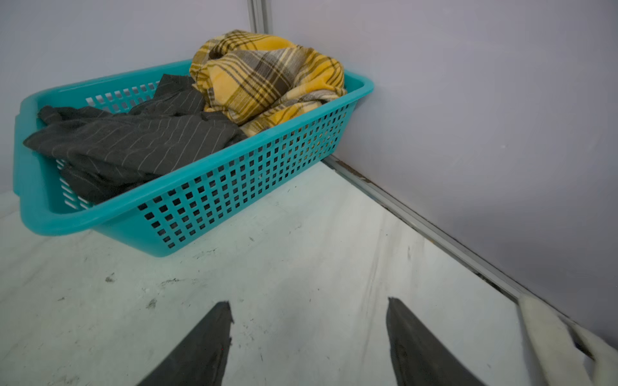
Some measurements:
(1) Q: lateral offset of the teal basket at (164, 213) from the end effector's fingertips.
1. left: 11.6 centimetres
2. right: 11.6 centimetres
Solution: 1.
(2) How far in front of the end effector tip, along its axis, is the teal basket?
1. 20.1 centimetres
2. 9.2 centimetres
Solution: 2.
